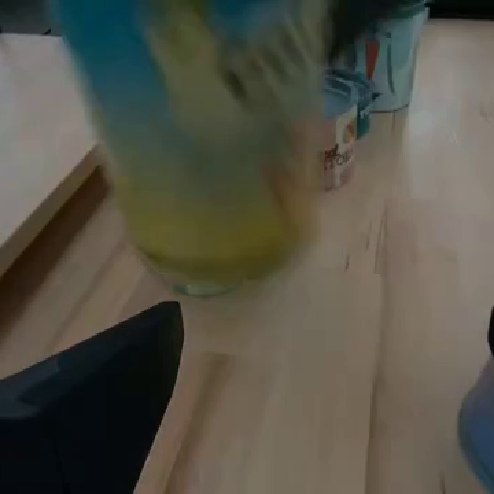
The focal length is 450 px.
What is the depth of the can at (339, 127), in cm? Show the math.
True size ≈ 7.3 cm
Edges: (336, 187), (342, 82)
Size in pixels = √((342 − 336)² + (187 − 82)²) = 105 px
Distance = focal length × true size ÷ size in pixels = 450 × 7.3 ÷ 105 = 31.3 cm
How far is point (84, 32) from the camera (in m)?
0.089
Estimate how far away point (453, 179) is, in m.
0.324
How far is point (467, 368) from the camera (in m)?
0.217
